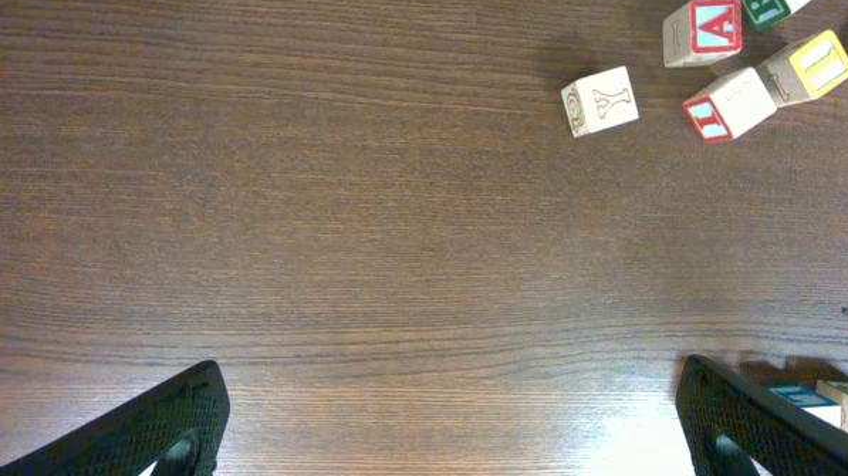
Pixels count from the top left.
The block located at (727,108) sits 24.9 centimetres from the gripper's fingertips.
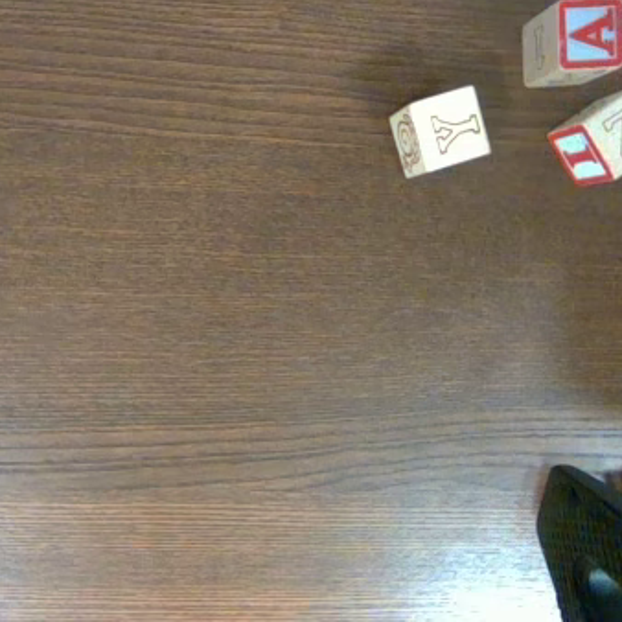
The block located at (440,131) sits 20.8 centimetres from the gripper's fingertips.
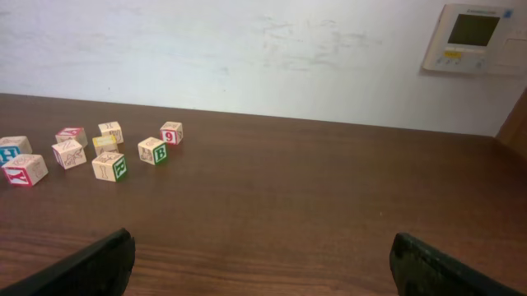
The block located at (25,168) sits 39.1 centimetres from the gripper's fingertips.
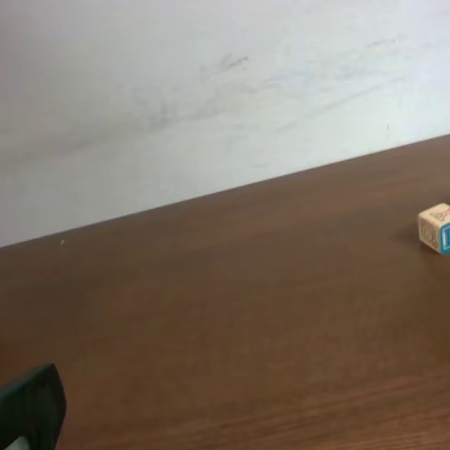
The block located at (442,221) sits 32.0 centimetres from the gripper's fingertips.
